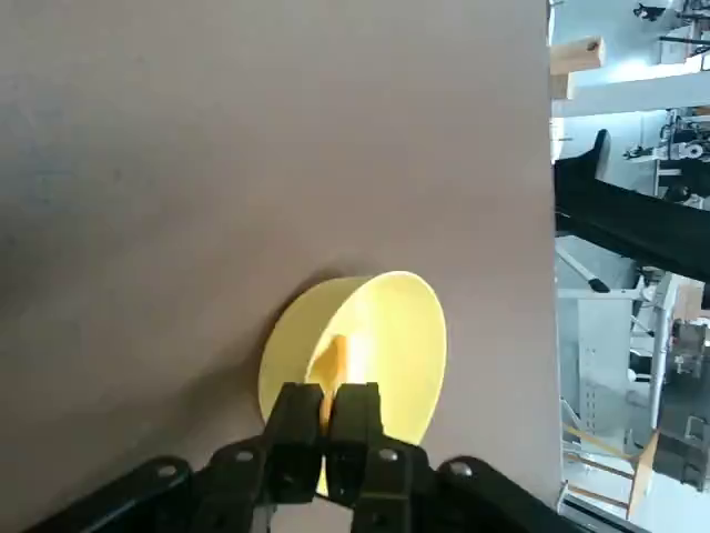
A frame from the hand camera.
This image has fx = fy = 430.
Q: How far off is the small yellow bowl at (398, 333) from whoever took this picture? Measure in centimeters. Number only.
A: 26.6
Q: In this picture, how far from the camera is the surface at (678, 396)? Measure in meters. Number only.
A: 2.020
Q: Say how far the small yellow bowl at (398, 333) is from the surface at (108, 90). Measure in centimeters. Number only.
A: 19.2
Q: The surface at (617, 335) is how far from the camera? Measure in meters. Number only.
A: 2.138
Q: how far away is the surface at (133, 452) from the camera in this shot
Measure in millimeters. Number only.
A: 172
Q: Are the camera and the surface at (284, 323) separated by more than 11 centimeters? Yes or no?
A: yes
